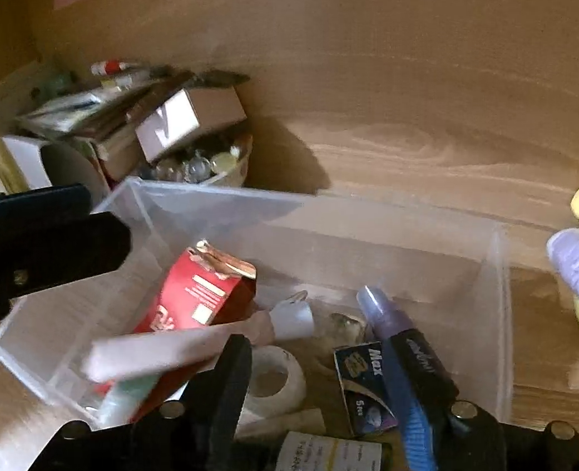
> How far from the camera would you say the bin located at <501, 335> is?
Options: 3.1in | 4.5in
4.5in
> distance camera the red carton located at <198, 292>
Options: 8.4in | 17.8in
8.4in
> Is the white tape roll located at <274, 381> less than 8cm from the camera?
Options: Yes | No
No
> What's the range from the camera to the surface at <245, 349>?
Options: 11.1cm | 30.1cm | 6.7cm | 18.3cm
11.1cm
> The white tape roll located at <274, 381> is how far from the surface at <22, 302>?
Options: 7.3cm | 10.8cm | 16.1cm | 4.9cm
16.1cm
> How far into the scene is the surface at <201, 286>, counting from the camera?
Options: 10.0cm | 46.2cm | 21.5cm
21.5cm
